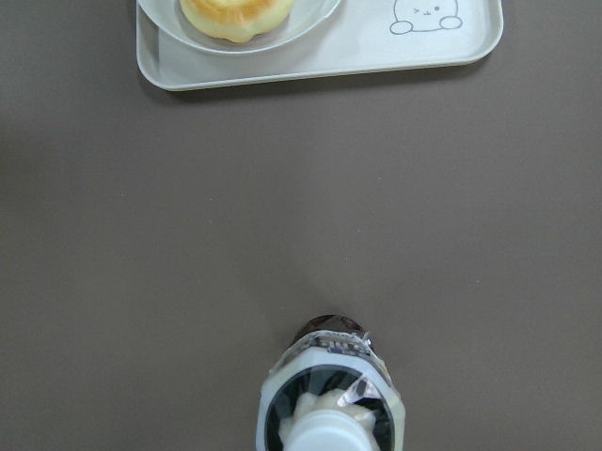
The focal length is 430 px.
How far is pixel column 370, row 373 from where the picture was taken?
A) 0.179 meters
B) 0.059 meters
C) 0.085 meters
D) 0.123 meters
A)
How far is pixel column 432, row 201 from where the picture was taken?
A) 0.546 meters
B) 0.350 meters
B)
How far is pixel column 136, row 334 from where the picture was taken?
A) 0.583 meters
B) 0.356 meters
B)
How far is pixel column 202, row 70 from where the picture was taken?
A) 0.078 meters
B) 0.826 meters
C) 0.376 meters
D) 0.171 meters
C)
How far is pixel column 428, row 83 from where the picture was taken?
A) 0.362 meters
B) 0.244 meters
A)
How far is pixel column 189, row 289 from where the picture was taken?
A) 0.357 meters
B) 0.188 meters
A)
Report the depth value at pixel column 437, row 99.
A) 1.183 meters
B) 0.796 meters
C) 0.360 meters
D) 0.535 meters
C)
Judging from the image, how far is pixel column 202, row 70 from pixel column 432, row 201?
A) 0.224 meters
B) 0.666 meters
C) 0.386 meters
A)
